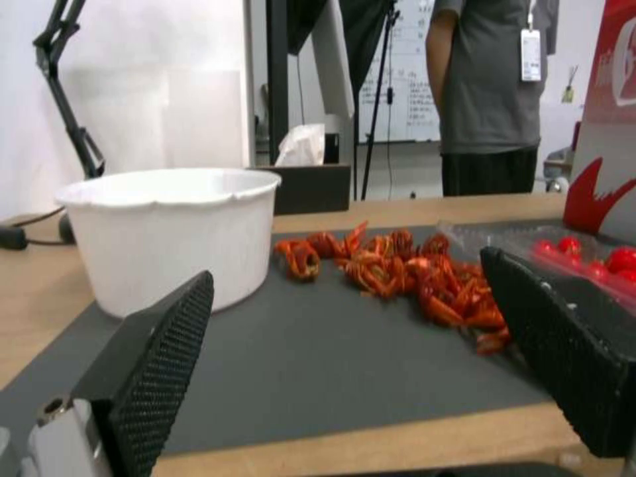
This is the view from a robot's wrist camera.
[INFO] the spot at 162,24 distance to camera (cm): 69
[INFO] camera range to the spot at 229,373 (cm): 24
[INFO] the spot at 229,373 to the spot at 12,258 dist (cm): 45
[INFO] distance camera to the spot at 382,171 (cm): 286
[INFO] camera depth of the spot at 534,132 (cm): 105
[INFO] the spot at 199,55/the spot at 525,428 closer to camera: spot at 525,428
